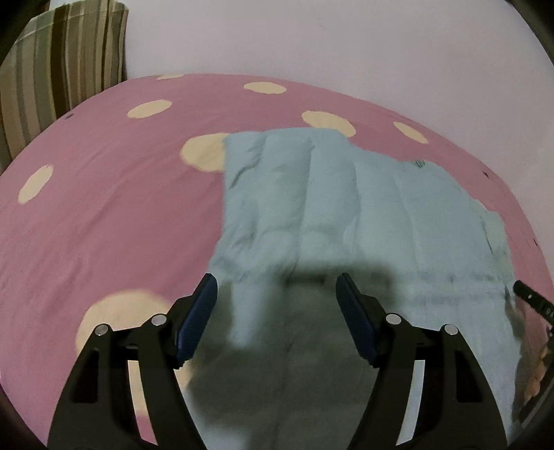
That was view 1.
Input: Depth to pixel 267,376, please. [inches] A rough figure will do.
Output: 4 in
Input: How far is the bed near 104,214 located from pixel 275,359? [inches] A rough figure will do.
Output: 8 in
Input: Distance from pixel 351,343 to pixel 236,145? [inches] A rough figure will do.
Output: 9 in
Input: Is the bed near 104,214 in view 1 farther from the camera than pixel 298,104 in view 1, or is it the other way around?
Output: Pixel 298,104 in view 1
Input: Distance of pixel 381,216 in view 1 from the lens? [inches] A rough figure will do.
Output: 8 in
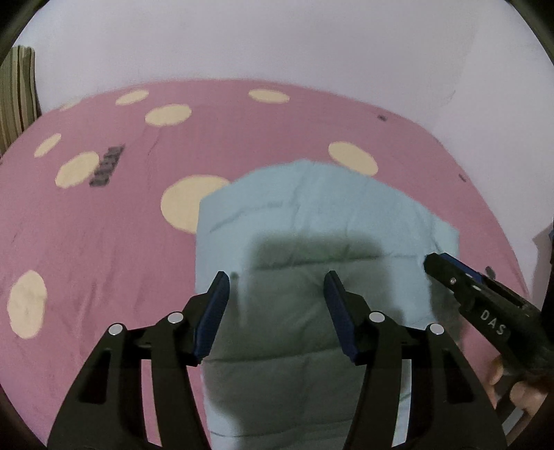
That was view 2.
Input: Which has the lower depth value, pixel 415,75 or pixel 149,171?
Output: Pixel 149,171
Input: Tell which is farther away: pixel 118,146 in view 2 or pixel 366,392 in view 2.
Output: Pixel 118,146 in view 2
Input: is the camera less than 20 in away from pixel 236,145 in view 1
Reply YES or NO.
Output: YES
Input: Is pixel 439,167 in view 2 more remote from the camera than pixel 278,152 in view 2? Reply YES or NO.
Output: YES
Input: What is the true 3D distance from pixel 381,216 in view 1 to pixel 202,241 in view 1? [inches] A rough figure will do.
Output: 6 in
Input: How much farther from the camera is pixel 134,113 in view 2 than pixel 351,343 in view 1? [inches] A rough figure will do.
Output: 9 in
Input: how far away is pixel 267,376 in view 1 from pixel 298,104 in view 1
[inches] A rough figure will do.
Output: 17 in
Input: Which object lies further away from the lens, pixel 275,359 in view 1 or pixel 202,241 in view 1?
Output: Pixel 202,241 in view 1
